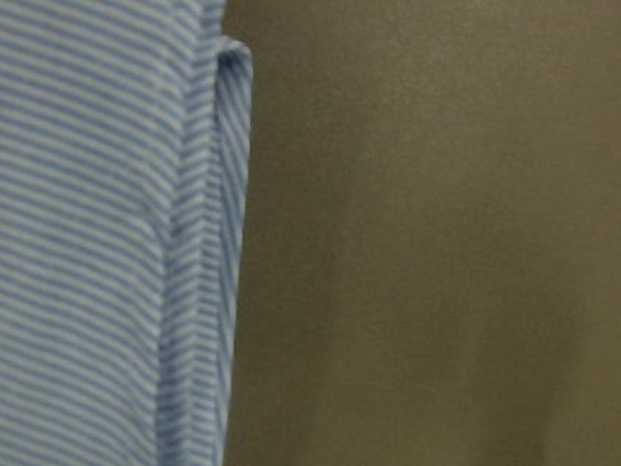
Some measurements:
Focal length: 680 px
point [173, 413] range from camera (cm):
15
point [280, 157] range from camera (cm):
16
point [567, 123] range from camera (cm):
18
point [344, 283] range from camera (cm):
16
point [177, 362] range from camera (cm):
15
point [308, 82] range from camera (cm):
17
